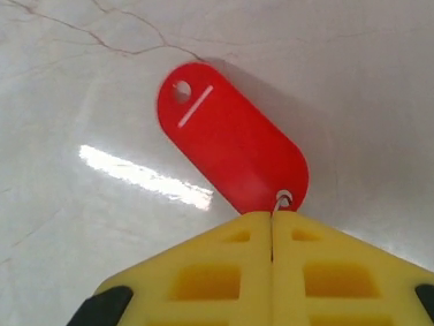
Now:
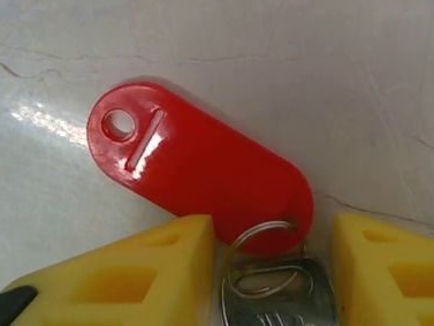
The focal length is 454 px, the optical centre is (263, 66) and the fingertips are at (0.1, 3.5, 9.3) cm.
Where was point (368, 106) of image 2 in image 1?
out of view
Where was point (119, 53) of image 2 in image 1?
[281, 37]
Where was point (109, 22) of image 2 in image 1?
[273, 14]
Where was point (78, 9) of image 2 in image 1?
[249, 7]
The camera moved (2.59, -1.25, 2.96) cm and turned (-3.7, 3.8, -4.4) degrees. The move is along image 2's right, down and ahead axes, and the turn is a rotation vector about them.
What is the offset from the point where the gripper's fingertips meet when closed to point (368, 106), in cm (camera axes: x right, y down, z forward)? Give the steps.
Same point in image 1: out of view, so can't triangulate
Depth ≈ 8.8 cm
Right of the camera = (x − centre x) × depth / focal length = (368 − 263) × 8.8 / 454 = 2.0 cm
Down from the camera = (y − centre y) × depth / focal length = (106 − 66) × 8.8 / 454 = 0.8 cm
From the fingertips = (right, down, depth) − fingertips = (2.0, 0.8, 8.8) − (0.1, 3.5, 9.3) = (1.9, -2.7, -0.5) cm
Between the fingers? no
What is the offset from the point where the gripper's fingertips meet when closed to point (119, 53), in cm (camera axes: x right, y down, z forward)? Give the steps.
Same point in image 1: (281, 37)
Lens distortion: small
Without the rotation = (281, 37) rotated by (3.7, -3.8, 4.4) degrees = (254, 8)
Shift in x = 254 − 119 = 135 px
Pixels from centre = 254 − 263 = -9 px
Depth = (focal length × move right − pixels from centre × move ahead) / shift = (454 × 2.59 − (-9) × 2.96) / 135 = (1175.86 − (-26.64)) / 135 = 1202.5 / 135 = 8.9 cm
Right of the camera = (x − centre x) × depth / focal length = (119 − 263) × 8.9 / 454 = -2.8 cm
Down from the camera = (y − centre y) × depth / focal length = (53 − 66) × 8.9 / 454 = -0.3 cm
From the fingertips = (right, down, depth) − fingertips = (-2.8, -0.3, 8.9) − (0.1, 3.5, 9.3) = (-2.9, -3.8, -0.4) cm
Between the fingers? no
